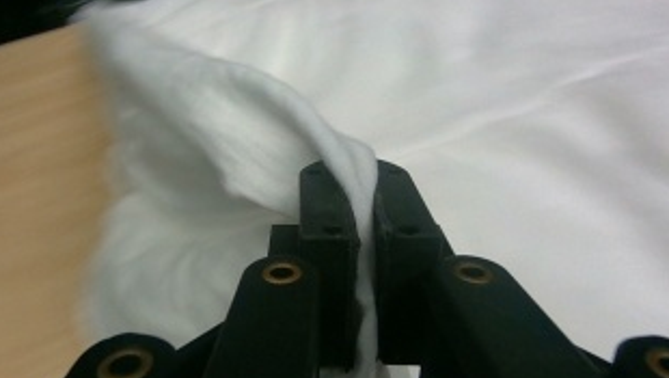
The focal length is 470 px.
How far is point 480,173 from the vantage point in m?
0.306

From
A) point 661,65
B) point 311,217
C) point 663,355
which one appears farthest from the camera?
point 661,65

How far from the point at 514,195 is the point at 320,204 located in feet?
0.764

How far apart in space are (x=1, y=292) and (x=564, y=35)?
1.485 feet

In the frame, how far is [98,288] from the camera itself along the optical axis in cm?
25.5

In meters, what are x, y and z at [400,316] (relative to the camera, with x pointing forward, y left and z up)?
(0.082, -0.011, -0.022)

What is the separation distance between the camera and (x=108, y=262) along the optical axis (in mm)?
261

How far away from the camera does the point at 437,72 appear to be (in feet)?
1.226

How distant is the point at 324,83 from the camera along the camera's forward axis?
14.71 inches

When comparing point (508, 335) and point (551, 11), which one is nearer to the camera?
point (508, 335)

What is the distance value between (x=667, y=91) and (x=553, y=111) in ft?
0.271

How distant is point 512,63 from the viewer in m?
0.374

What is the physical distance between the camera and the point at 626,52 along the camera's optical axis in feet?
1.230

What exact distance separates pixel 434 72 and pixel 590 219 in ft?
0.525

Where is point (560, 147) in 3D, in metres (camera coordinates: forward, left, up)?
(0.317, -0.148, 0.027)

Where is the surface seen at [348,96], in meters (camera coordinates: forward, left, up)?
(0.362, -0.010, 0.072)

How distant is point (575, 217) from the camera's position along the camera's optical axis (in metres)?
0.282

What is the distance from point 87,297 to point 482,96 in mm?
297

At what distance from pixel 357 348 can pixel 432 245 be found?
0.024m

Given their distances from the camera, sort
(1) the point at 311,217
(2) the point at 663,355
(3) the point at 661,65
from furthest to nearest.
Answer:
(3) the point at 661,65, (1) the point at 311,217, (2) the point at 663,355

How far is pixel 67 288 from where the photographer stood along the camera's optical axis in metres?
0.270

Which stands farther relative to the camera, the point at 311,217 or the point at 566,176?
the point at 566,176

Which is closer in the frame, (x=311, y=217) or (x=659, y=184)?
(x=311, y=217)
